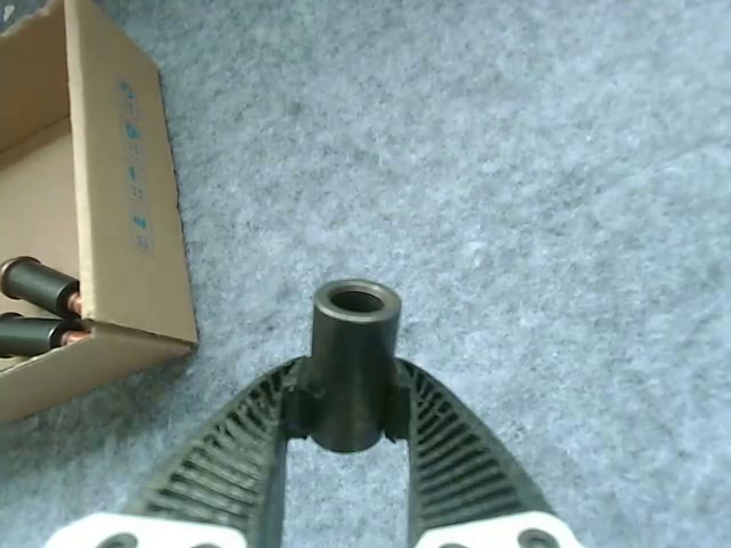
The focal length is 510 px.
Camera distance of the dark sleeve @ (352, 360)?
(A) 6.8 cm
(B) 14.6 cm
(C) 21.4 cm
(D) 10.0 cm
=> (D)
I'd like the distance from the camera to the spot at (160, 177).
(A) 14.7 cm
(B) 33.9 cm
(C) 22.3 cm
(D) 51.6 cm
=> (C)
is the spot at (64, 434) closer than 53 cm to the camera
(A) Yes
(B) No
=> (A)
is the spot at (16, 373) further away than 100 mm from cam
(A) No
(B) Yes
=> (B)
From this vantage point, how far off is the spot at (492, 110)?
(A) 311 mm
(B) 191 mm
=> (B)
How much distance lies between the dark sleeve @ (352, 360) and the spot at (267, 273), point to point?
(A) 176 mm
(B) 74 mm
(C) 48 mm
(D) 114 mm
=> (D)
